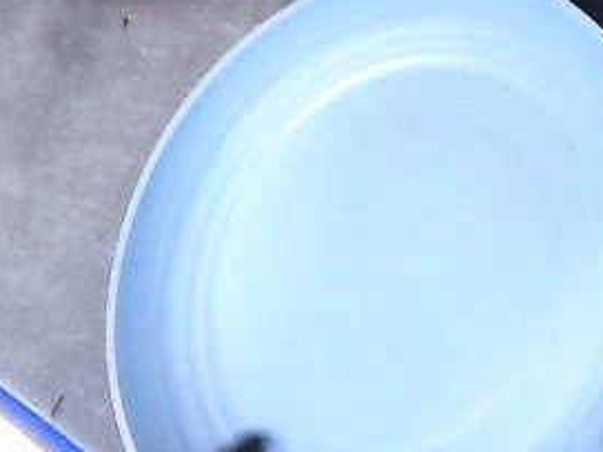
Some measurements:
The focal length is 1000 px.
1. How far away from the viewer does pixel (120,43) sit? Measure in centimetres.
about 43.1 cm
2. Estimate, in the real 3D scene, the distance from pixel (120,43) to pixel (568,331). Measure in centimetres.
about 23.9 cm
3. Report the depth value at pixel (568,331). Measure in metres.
about 0.280 m
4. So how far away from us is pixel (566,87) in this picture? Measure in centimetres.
about 29.6 cm
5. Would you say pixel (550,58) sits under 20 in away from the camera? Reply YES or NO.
YES
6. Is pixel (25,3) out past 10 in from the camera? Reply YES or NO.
YES
